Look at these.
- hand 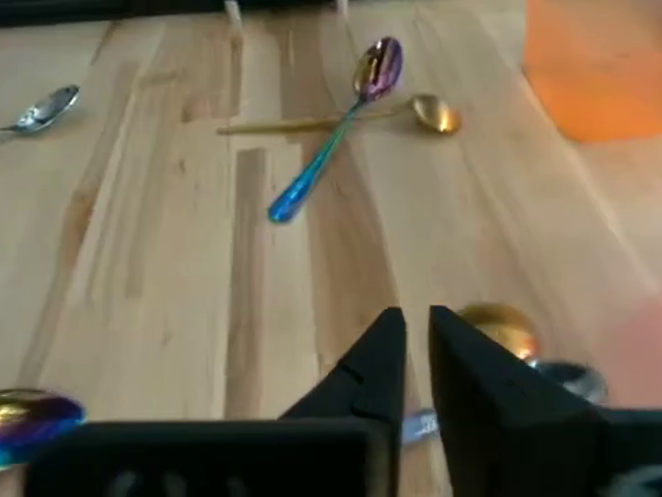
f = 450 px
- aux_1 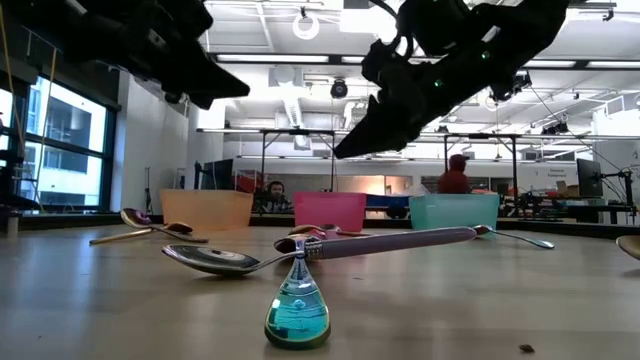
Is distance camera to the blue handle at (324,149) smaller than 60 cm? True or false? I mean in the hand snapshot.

true

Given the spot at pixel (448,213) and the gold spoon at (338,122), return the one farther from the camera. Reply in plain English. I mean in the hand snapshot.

I'd go with the gold spoon at (338,122).

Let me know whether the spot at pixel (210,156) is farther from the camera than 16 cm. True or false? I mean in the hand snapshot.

true

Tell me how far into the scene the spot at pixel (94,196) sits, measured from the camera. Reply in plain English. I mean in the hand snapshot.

The spot at pixel (94,196) sits about 30.5 cm away.

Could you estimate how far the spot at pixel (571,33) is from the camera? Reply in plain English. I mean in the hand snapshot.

It's about 27.5 cm away.

